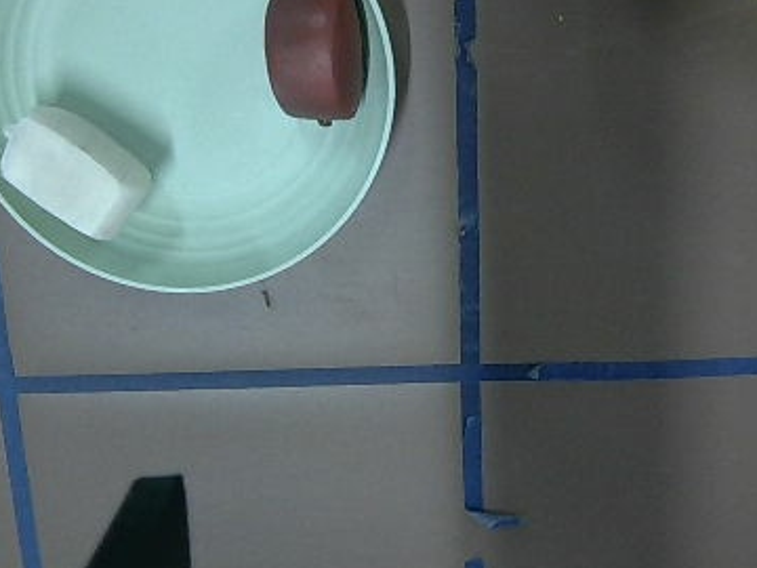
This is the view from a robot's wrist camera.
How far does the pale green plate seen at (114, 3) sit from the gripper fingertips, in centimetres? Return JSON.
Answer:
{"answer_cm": 34.5}
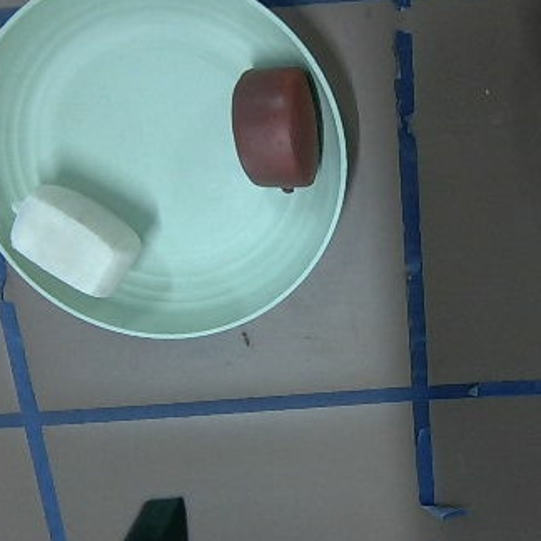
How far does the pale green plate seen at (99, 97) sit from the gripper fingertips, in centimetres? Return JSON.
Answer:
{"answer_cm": 32.2}
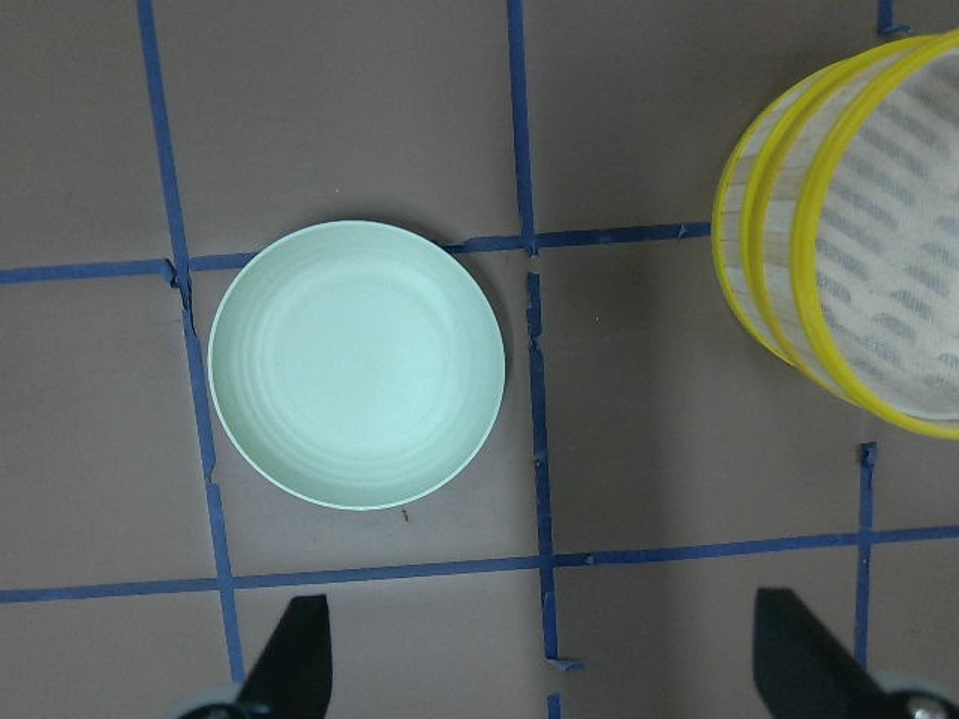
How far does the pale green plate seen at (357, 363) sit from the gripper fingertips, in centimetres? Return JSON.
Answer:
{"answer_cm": 34.9}
